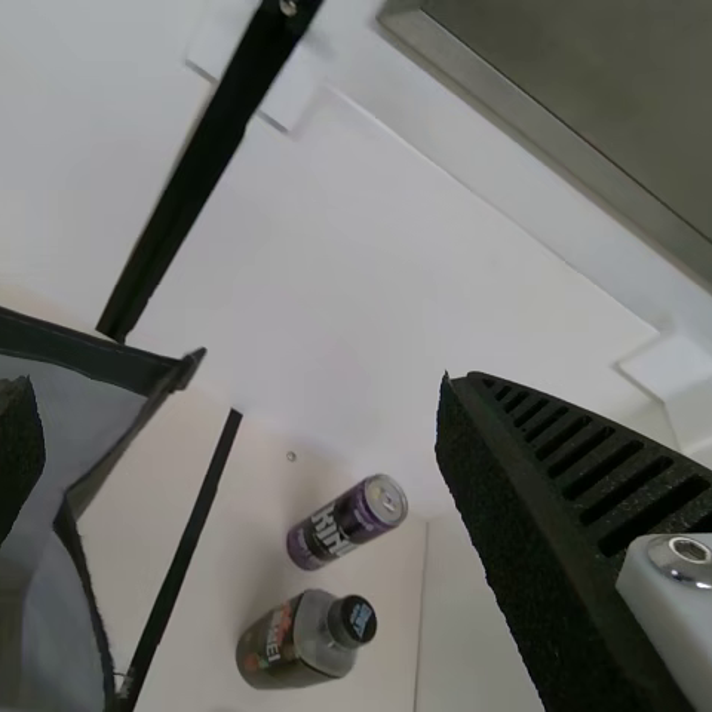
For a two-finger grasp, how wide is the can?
0.054 meters

